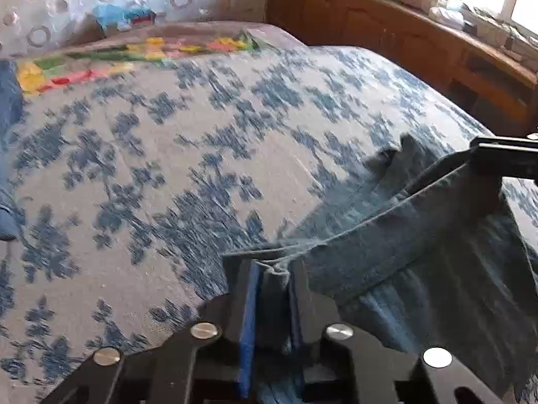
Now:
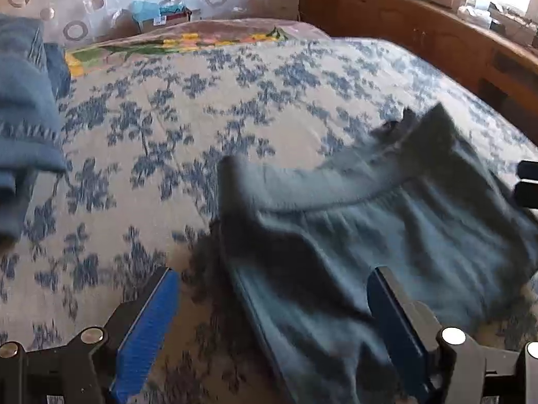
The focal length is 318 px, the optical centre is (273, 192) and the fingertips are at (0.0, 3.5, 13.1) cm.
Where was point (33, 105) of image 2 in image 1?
out of view
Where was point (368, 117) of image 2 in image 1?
[359, 143]
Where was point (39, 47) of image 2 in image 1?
out of view
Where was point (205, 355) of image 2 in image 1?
out of view
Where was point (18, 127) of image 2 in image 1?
out of view
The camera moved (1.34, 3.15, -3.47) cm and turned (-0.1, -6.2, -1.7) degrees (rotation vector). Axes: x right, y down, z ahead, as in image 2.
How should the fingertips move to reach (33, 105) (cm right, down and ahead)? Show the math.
Match in image 1: out of view, so can't triangulate
Estimated depth ≈ 14.8 cm
Right of the camera ≈ -14.7 cm
Down from the camera ≈ -5.3 cm
From the fingertips = (right, down, depth) - fingertips = (-14.7, -5.3, 14.8) - (0.0, 3.5, 13.1) = (-14.7, -8.8, 1.7) cm
Is that point where the fingertips would close? no
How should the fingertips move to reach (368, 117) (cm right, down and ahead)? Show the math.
Match in image 1: (359, 143)
Lens distortion: small
Corrected for the turn = (359, 143) rotated by (0.1, 6.2, 1.7) degrees = (399, 144)
Parallax in x = 399 - 368 = 31 px
Pixels from centre = 399 - 273 = 126 px
Depth = (focal length × move right - pixels from centre × move ahead) / parallax = (318 × 1.34 - 126 × (-3.47)) / 31 = (426.12 - (-437.22)) / 31 = 863.34 / 31 = 27.8 cm
Right of the camera ≈ 8.7 cm
Down from the camera ≈ -6.9 cm
From the fingertips = (right, down, depth) - fingertips = (8.7, -6.9, 27.8) - (0.0, 3.5, 13.1) = (8.7, -10.4, 14.7) cm
Is that point where the fingertips would close? no
